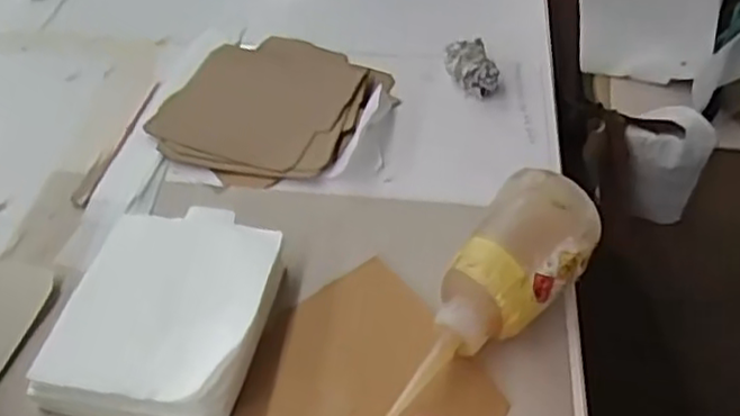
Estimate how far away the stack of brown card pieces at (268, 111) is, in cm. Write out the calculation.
Opposite edges: (153, 116), (368, 116)
Physical size ~ 17.1 cm
Size in pixels = 368 - 153 = 215 px
Focal length ~ 760 px
Depth = focal length * physical size / size in pixels = 760 * 17.1 / 215 = 60.4 cm
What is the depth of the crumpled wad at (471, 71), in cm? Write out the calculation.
Opposite edges: (456, 41), (488, 96)
Physical size ~ 5.3 cm
Size in pixels = sqrt((488 - 456)**2 + (96 - 41)**2) = 64 px
Depth = focal length * physical size / size in pixels = 760 * 5.3 / 64 = 62.9 cm
